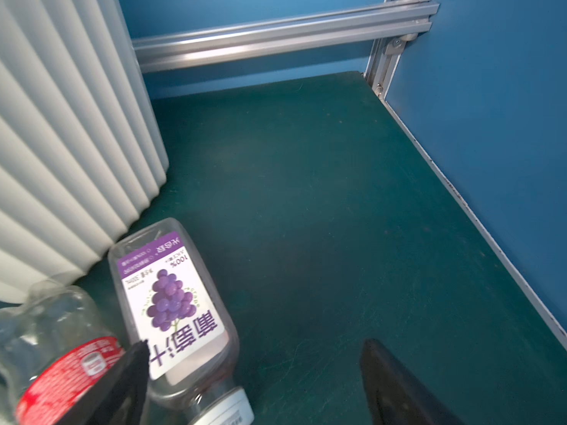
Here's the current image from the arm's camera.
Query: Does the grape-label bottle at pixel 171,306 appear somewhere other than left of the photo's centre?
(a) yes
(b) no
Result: b
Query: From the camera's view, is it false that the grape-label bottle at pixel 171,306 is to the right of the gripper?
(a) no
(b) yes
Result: b
